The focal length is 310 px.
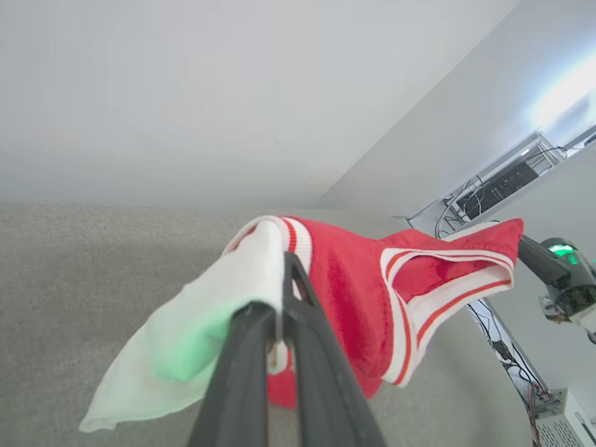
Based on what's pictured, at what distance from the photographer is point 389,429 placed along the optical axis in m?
0.36

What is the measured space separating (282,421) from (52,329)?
0.631 ft

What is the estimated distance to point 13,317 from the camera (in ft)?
0.65

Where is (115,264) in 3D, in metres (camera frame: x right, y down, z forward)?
(-0.168, 0.038, 0.271)

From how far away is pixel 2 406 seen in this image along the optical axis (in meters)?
0.17

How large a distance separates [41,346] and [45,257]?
0.08 m

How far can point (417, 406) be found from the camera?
418 millimetres

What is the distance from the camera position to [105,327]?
23.0 centimetres

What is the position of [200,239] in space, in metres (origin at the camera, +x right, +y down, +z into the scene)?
(-0.116, 0.019, 0.356)

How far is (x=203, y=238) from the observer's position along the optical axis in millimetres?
359

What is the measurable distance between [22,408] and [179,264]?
0.16m

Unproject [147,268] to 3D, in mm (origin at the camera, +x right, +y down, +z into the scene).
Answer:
(-146, 44, 287)

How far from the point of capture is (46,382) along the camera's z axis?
18.7 centimetres

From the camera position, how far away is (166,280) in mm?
291

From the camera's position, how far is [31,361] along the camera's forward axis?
0.19m
